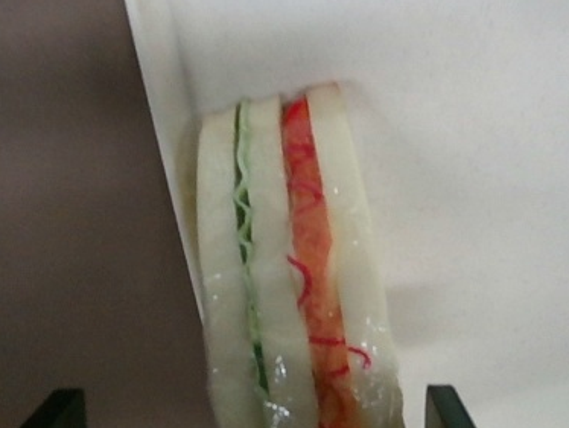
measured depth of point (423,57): 192 millimeters
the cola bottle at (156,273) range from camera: Not in the image
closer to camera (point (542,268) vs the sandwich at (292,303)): The sandwich at (292,303)
